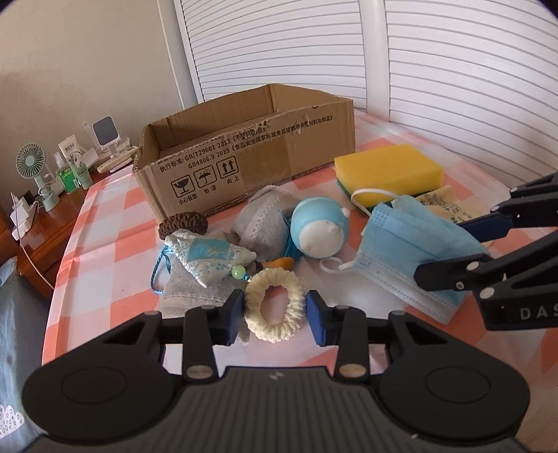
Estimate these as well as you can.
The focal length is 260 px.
Q1. Which is the far one, pixel x=438, y=129 or pixel x=198, y=269? Reply in plain English.
A1. The more distant is pixel x=438, y=129.

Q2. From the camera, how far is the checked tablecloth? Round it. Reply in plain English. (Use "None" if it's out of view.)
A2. None

Q3. Please report the distance between the lens and pixel x=290, y=307. Round it. Reply in plain English.
A3. It's roughly 15 cm from the lens.

Q4. What depth does the camera see the yellow sponge at? Round it. Reply in plain English. (Use "None" if it's out of view.)
A4. The depth is 23 cm.

